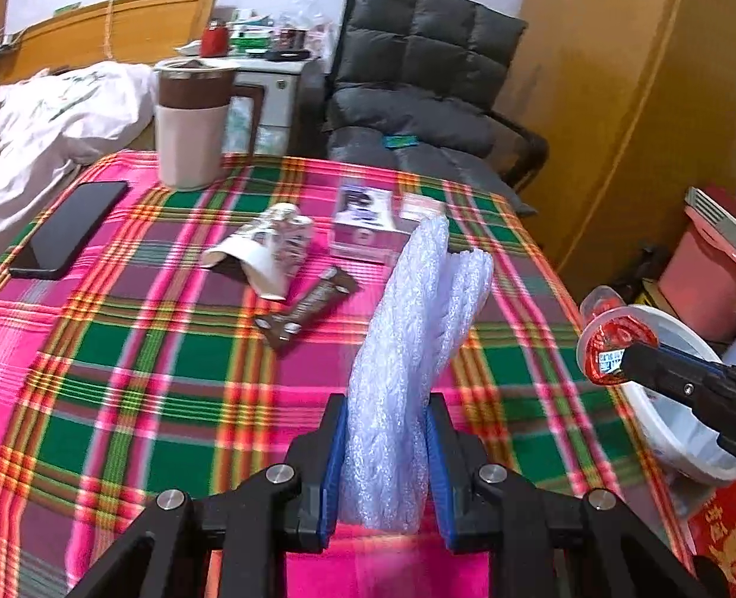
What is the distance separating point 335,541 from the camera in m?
0.142

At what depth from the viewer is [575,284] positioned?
69.2 cm

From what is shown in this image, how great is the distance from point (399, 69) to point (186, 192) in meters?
0.633

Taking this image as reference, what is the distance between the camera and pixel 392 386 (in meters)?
0.096

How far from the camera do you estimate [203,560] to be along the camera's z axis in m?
0.061

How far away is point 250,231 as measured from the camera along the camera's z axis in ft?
0.822

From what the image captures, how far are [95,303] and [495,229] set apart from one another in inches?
16.16

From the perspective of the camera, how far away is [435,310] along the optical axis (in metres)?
0.116

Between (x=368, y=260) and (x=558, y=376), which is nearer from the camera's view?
(x=558, y=376)

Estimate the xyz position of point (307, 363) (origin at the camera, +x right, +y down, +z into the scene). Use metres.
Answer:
(-0.037, 0.039, 0.218)

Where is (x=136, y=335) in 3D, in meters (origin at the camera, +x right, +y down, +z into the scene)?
(-0.152, 0.023, 0.204)

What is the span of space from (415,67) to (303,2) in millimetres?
515

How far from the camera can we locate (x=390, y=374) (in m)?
0.098

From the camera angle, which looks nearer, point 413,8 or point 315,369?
point 315,369

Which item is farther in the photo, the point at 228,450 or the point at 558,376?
the point at 558,376

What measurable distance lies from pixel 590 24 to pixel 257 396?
36.21 inches

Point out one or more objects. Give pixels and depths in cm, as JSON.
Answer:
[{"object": "tabletop", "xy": [114, 386], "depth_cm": 17.3}, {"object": "white foam netting", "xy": [411, 345], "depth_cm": 10.4}]

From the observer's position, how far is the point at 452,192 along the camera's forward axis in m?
0.456
